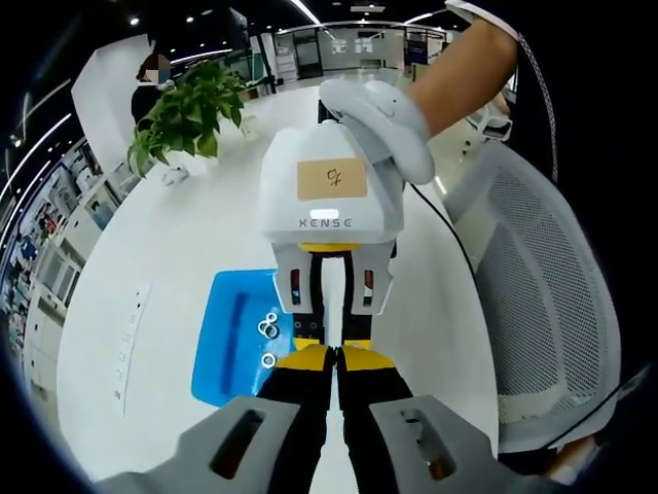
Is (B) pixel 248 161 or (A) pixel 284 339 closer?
(A) pixel 284 339

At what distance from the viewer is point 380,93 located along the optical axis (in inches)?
2.67

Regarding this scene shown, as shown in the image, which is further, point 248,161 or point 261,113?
point 261,113

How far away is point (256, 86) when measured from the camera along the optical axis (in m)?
1.258

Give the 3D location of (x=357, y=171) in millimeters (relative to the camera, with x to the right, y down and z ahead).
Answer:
(9, -28, 75)

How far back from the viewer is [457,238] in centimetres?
31.4

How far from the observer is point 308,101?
0.956 meters

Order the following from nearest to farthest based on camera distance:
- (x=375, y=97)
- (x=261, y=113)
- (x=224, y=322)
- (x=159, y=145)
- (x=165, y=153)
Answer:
(x=375, y=97)
(x=224, y=322)
(x=159, y=145)
(x=165, y=153)
(x=261, y=113)

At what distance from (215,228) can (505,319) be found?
20.91 inches

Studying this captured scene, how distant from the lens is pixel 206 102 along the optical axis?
0.381 m

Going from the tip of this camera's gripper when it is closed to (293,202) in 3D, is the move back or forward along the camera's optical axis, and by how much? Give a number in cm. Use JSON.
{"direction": "back", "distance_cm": 3.9}

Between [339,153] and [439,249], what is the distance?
280mm

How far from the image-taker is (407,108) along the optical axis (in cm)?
6.7

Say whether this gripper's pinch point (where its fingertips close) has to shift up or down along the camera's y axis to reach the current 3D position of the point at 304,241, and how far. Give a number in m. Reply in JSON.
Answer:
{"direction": "up", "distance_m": 0.061}

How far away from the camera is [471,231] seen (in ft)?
1.093

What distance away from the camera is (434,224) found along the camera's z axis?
336mm

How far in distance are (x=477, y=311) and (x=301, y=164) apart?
0.283 metres

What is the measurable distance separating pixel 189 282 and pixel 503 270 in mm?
512

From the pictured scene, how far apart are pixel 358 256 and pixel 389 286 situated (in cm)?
3.1

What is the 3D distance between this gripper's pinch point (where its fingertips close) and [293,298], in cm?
5.6

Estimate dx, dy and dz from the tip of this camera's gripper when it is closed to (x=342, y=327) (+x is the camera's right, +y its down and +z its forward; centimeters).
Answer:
(0.3, 0.2, 4.1)

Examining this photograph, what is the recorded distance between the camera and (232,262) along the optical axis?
1.091ft

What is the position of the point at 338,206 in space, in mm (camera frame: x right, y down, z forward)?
(2, -15, 76)

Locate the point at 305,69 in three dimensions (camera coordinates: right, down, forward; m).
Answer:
(-0.773, -4.932, 4.498)

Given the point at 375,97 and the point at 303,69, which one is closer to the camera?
the point at 375,97

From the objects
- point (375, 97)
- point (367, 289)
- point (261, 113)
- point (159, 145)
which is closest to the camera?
point (375, 97)
